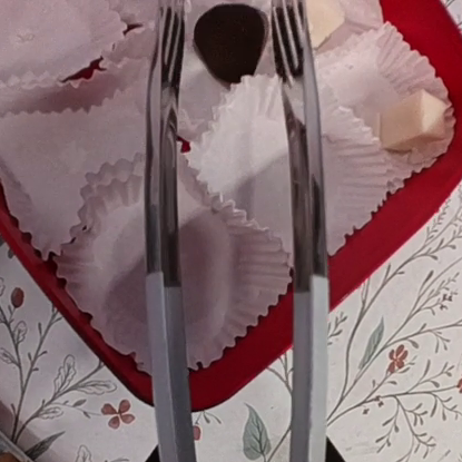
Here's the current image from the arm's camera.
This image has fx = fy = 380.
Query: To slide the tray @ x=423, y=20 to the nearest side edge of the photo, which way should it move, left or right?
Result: Right.
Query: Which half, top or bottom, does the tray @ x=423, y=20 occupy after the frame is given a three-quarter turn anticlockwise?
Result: Bottom.
